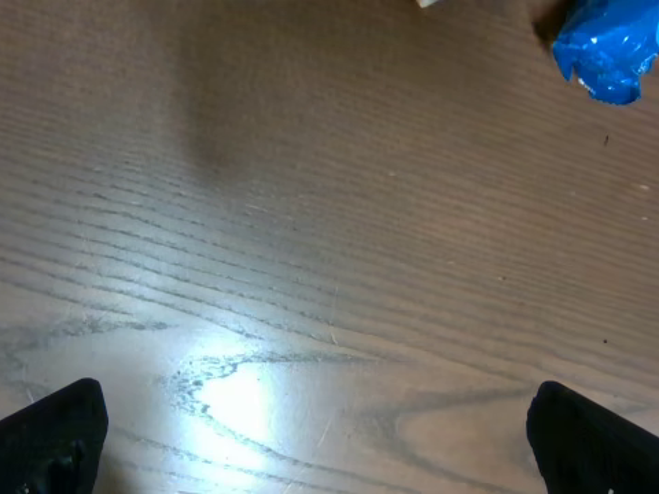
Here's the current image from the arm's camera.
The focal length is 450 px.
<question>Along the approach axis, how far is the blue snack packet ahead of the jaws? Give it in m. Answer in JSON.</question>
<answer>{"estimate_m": 0.127}</answer>
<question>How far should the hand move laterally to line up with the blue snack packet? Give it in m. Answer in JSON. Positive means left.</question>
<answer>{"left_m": -0.123}</answer>
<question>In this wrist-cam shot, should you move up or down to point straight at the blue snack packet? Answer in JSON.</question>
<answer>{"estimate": "up"}</answer>
